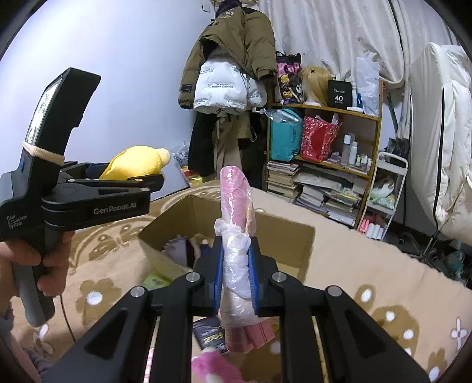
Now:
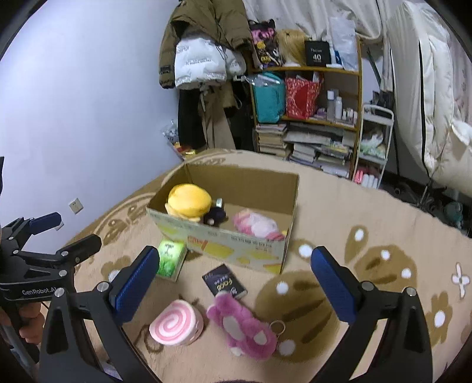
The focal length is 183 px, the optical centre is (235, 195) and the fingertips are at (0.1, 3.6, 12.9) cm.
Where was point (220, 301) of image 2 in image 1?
[206, 356]
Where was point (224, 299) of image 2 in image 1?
[211, 354]
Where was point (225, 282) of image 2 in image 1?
[215, 335]
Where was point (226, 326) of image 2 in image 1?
[208, 382]
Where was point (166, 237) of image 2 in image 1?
[155, 271]
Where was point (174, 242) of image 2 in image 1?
[163, 279]
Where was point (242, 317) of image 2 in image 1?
[228, 377]
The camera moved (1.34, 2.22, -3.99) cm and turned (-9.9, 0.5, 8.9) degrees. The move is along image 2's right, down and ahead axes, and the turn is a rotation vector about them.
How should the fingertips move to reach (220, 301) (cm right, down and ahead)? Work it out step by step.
Same point in image 1: (206, 356)
Lens distortion: too large to triangulate
Estimated depth ≈ 22.2 cm
Right of the camera ≈ -2.0 cm
Down from the camera ≈ 14.7 cm
From the fingertips = (right, down, depth) - fingertips = (-2.0, 14.7, 22.2) - (0.1, 3.6, 12.9) = (-2.1, 11.1, 9.3) cm
Is that point where the fingertips would close? no
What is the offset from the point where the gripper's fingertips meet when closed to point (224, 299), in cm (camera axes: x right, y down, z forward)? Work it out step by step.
Same point in image 1: (211, 354)
Lens distortion: too large to triangulate
Estimated depth ≈ 22.3 cm
Right of the camera ≈ -1.4 cm
Down from the camera ≈ 14.4 cm
From the fingertips = (right, down, depth) - fingertips = (-1.4, 14.4, 22.3) - (0.1, 3.6, 12.9) = (-1.5, 10.8, 9.4) cm
Is that point where the fingertips would close? no
